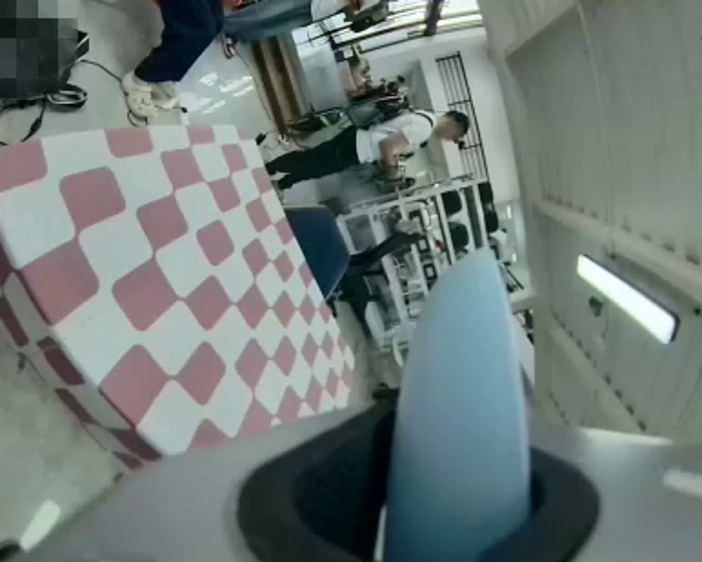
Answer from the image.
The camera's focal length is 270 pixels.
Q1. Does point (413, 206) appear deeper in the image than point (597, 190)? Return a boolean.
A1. true

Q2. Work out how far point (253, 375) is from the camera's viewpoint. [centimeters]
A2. 52 centimeters

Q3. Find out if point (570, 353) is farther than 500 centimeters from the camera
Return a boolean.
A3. false

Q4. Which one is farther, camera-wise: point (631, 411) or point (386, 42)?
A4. point (386, 42)

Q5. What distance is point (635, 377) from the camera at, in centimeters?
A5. 192 centimeters

